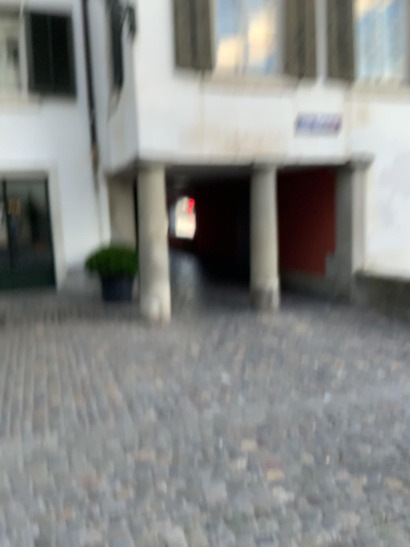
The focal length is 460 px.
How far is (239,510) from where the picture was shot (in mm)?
2143

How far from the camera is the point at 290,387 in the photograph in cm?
362

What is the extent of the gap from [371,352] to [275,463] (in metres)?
2.35

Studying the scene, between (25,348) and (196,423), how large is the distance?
226cm

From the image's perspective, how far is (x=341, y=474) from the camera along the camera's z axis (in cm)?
243

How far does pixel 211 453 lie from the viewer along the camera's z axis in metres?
2.62

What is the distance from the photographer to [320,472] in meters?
2.45

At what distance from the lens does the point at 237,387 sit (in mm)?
3607

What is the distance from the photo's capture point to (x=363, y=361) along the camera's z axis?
4250 mm

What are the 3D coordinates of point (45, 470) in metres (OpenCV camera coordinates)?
(-0.84, 1.07, 2.44)

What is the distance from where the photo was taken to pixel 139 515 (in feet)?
6.88

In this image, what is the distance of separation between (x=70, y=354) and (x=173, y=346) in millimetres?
993

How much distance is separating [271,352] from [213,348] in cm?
57

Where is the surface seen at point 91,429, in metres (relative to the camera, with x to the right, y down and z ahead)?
(-0.71, 1.02, 2.90)

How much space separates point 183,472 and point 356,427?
121 centimetres

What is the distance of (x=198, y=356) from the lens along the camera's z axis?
14.2ft

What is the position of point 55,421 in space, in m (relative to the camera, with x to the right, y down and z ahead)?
(-0.98, 1.01, 3.02)
